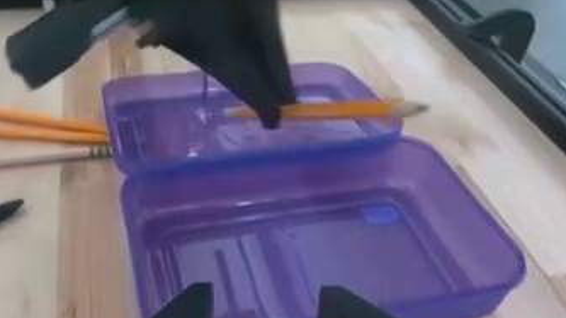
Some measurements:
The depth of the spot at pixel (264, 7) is 256 mm.
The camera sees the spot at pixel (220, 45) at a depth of 252 mm.
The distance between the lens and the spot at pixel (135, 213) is 342 mm.
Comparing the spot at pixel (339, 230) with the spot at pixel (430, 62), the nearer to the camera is the spot at pixel (339, 230).
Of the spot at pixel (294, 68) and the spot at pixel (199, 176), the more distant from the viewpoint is the spot at pixel (294, 68).
